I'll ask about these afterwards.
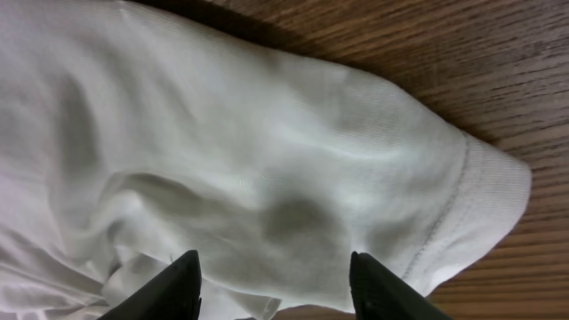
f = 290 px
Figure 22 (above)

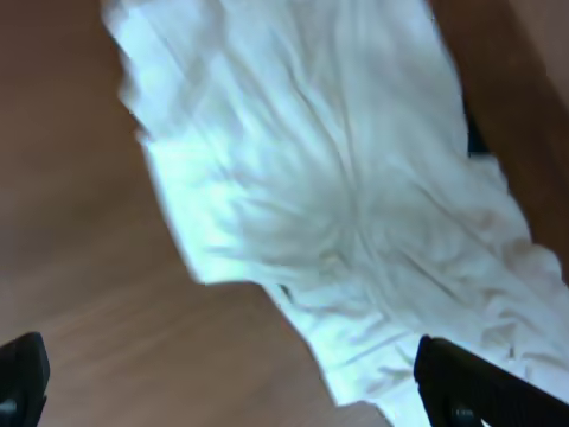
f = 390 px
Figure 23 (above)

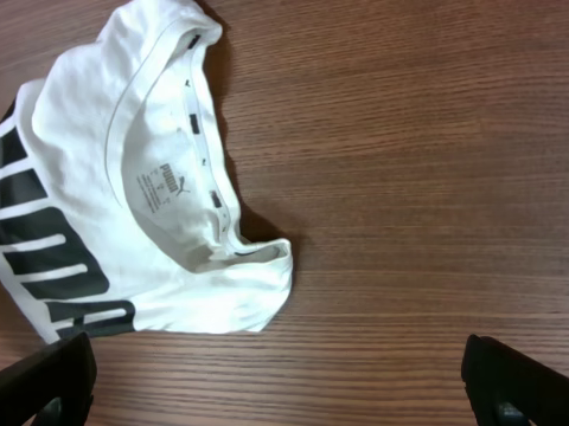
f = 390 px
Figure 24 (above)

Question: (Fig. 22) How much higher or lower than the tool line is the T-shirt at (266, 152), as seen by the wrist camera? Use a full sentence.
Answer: For the arm to point straight at the T-shirt at (266, 152), its up/down shift in the gripper's own frame is 3.2 cm up.

